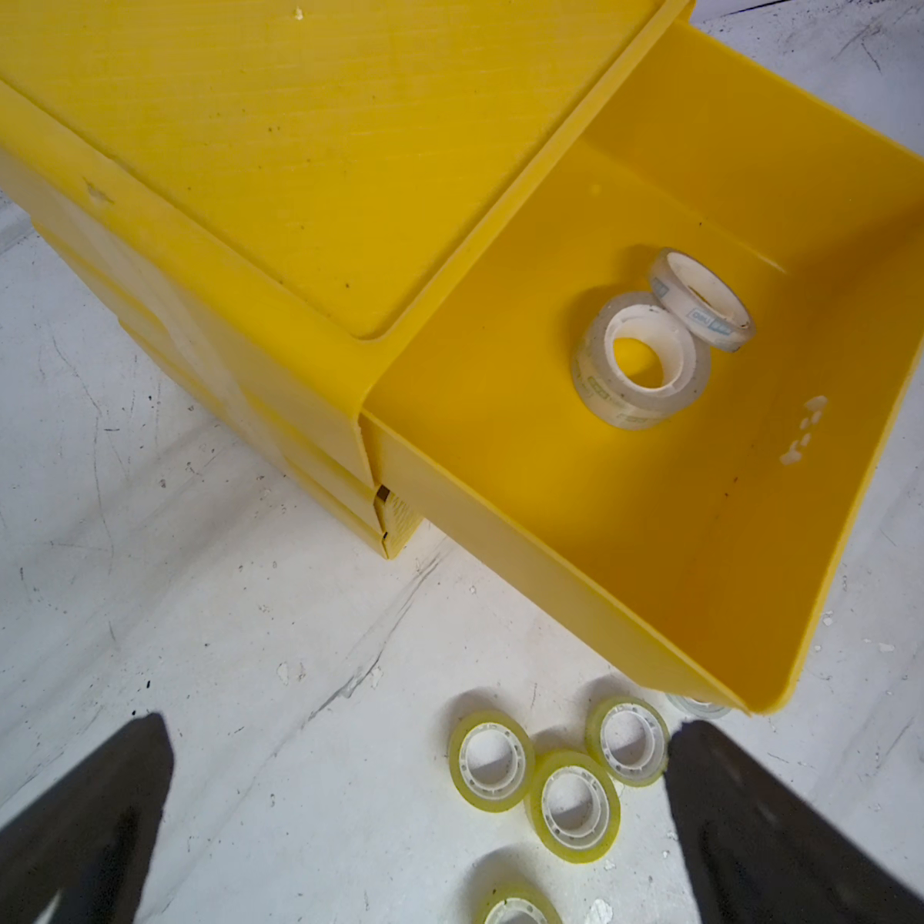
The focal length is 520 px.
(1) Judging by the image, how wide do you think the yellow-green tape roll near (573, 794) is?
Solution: ~0.048 m
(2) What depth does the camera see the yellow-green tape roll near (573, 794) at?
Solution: ~0.292 m
